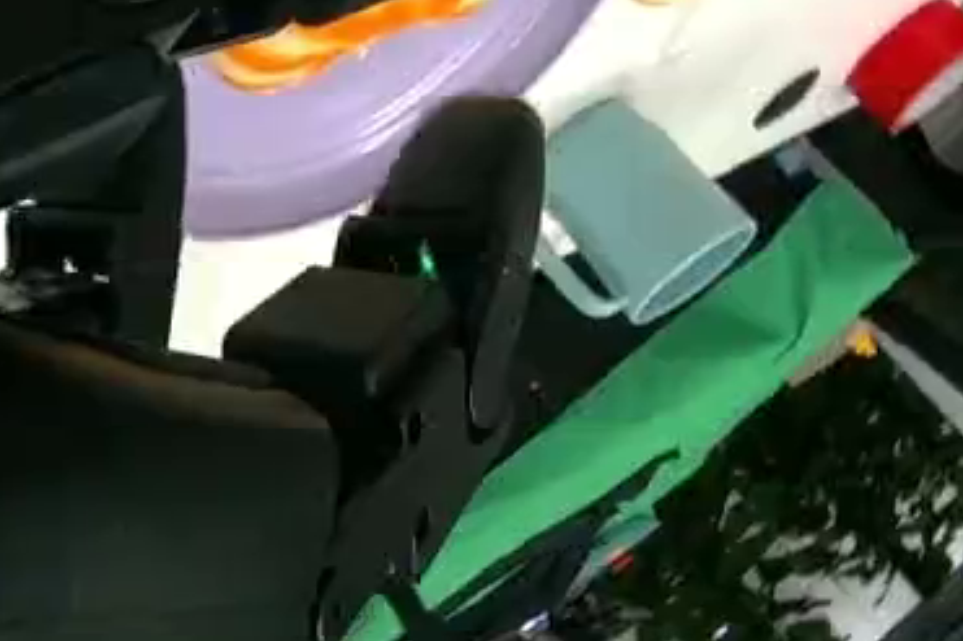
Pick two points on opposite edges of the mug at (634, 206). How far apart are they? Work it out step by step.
Physical span: about 9.0 cm
Endpoints: (556, 285), (685, 157)
Apparent span = sqrt((685 - 556)^2 + (285 - 157)^2) = 182 px
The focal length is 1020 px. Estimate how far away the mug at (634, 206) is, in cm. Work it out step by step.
Depth = focal length * physical span / apparent span = 1020 * 9.0 / 182 = 50.4 cm
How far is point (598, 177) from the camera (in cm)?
50.7
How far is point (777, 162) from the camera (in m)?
1.125
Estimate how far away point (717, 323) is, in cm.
104.5
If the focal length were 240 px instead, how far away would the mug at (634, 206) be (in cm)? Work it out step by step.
Depth = focal length * physical span / apparent span = 240 * 9.0 / 182 = 11.9 cm
